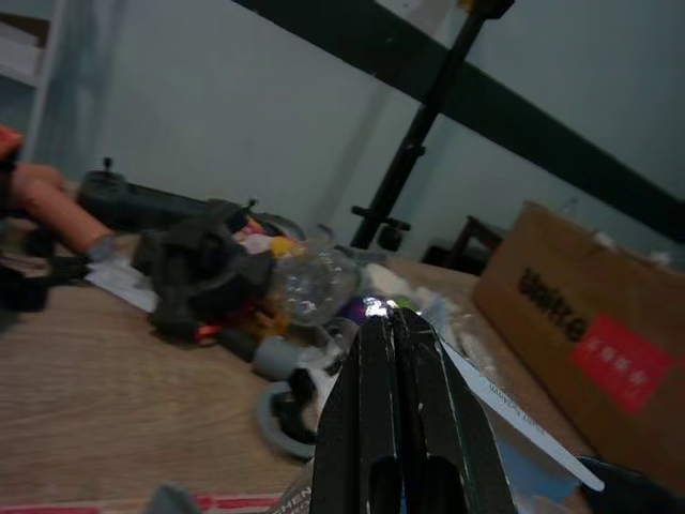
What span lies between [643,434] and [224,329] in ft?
1.302

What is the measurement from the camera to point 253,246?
0.392 meters

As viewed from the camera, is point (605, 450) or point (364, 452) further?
point (605, 450)

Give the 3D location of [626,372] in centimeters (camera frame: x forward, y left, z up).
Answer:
(44.3, -28.2, -12.1)

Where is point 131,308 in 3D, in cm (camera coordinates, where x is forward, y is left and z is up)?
(33.0, 16.6, -4.2)

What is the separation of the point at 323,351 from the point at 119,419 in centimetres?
16.4

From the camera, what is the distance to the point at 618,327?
467mm

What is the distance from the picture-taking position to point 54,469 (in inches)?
8.00

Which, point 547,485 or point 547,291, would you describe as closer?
point 547,485

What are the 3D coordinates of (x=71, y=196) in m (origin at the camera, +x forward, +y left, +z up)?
(0.386, 0.249, 0.051)

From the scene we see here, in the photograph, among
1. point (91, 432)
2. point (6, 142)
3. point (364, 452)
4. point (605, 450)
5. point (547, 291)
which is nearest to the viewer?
point (364, 452)

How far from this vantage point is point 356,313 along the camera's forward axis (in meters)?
0.371

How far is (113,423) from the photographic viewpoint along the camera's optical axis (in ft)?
0.782

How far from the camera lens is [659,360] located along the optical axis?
41.8 centimetres

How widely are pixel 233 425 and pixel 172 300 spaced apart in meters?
0.102

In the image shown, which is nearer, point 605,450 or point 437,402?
point 437,402

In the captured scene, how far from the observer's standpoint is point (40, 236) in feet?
1.148

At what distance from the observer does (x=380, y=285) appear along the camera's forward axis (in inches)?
18.56

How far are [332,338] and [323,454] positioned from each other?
0.297 metres

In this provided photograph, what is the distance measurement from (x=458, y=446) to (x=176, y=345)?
292 mm

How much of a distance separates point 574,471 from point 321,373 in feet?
0.824

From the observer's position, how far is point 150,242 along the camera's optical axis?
0.345 m

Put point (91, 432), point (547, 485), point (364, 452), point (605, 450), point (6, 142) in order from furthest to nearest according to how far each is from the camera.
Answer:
point (605, 450) → point (6, 142) → point (91, 432) → point (547, 485) → point (364, 452)
